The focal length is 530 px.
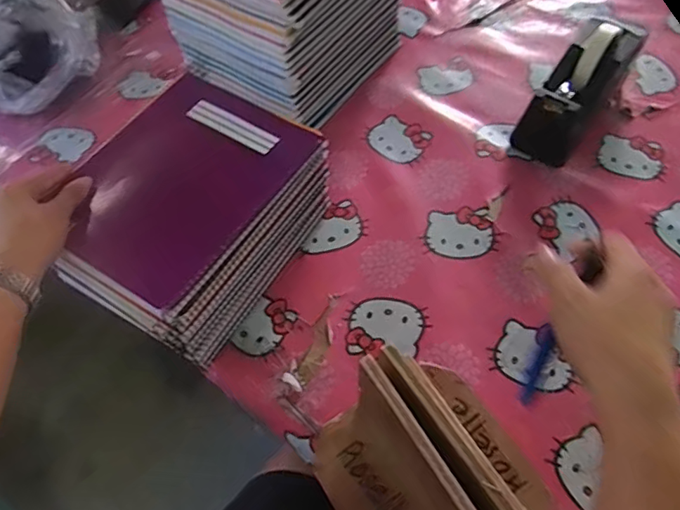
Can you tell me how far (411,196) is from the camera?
2.210 feet

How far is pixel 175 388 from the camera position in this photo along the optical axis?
4.374 feet

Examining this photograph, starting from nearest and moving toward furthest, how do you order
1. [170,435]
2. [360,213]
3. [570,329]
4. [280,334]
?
[570,329] < [280,334] < [360,213] < [170,435]

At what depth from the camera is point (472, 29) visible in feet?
2.72

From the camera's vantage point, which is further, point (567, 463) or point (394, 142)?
point (394, 142)

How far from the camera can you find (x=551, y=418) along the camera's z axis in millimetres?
519

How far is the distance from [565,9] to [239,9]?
54.7 centimetres

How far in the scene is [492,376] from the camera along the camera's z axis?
1.792ft

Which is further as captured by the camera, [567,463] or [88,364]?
[88,364]

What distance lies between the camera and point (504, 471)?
490mm

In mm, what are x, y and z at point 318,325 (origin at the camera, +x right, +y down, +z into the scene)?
(-23, 77, 580)

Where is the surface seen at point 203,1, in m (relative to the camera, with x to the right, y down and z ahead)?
(-0.164, -0.304, 0.637)

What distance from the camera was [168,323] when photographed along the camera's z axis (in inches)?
18.95

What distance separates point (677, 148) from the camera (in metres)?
0.69

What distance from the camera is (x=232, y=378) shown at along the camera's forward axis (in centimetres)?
56.4

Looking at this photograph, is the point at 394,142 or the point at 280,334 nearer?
the point at 280,334

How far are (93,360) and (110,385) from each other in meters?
0.08

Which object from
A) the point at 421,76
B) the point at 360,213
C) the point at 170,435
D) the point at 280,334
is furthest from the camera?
the point at 170,435

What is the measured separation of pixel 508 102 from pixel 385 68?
0.609 feet

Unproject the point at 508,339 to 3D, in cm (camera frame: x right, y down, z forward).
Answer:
(17.9, 9.0, 56.5)

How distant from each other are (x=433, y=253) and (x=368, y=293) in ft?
0.31

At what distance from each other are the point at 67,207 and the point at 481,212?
0.46 metres

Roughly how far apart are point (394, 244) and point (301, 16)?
0.28 meters
